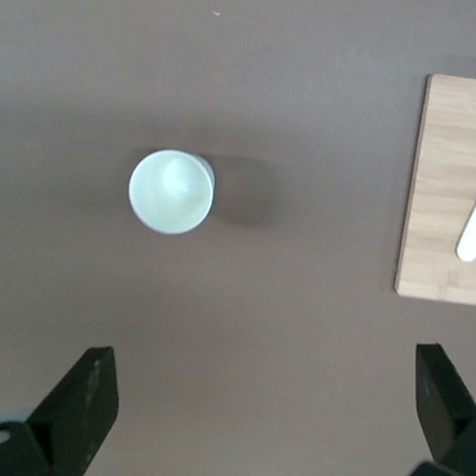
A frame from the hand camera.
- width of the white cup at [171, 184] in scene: 8 cm
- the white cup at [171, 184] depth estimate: 47 cm
